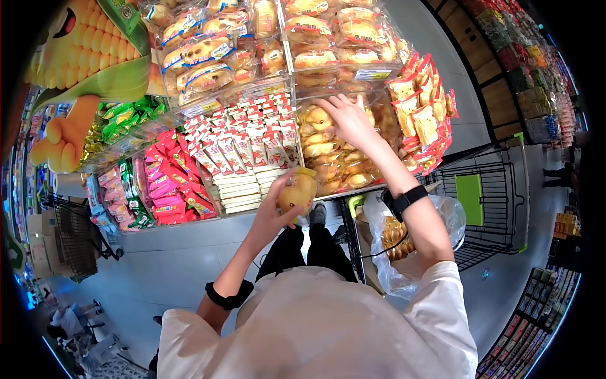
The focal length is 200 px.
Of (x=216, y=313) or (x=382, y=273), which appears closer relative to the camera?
(x=216, y=313)

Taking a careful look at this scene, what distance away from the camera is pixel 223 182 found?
0.468 m

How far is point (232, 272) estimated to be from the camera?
31.2 cm

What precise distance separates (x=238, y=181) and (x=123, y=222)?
47.9 centimetres

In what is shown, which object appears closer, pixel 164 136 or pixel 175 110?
pixel 175 110

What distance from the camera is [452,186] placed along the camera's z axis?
846 millimetres

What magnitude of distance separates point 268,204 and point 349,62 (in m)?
0.298

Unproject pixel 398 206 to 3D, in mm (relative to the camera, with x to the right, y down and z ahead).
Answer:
(164, 26, 288)

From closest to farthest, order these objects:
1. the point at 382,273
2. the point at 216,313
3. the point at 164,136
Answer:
the point at 216,313 → the point at 164,136 → the point at 382,273

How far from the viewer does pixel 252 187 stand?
0.486 meters

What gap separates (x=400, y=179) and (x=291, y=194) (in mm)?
193

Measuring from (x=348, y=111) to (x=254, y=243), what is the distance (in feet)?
0.940

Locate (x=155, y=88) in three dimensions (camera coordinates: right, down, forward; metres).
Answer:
(-0.253, -0.180, 0.238)

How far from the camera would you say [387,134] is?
0.468 meters

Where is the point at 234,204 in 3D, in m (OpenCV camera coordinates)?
(-0.170, 0.038, 0.497)

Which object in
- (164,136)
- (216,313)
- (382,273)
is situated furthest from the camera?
(382,273)

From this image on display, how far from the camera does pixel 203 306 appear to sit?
29.2cm

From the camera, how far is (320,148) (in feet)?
1.518

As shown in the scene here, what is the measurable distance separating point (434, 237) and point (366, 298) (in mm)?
144

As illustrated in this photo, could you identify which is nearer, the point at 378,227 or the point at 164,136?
the point at 164,136

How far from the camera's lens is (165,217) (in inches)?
18.38

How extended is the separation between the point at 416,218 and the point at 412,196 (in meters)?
0.034

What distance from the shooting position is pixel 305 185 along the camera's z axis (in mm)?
352
